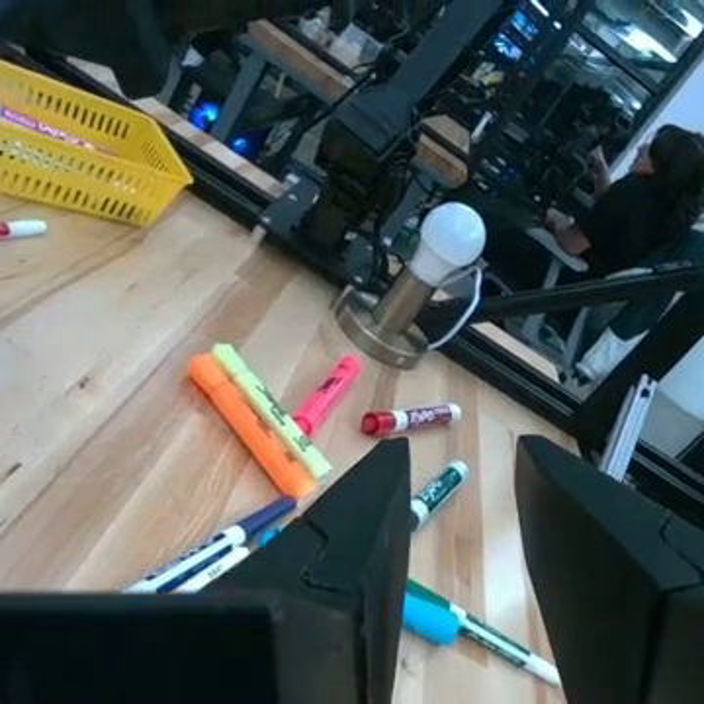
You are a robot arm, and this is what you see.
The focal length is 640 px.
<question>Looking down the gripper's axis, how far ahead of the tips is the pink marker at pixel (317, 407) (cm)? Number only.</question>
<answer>31.7</answer>
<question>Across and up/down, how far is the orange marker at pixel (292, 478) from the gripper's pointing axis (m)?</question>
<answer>left by 0.081; down by 0.140</answer>
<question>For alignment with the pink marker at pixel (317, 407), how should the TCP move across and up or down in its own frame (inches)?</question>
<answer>left by 3.1; down by 5.2</answer>
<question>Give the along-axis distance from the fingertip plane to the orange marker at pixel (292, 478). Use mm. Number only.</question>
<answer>232</answer>
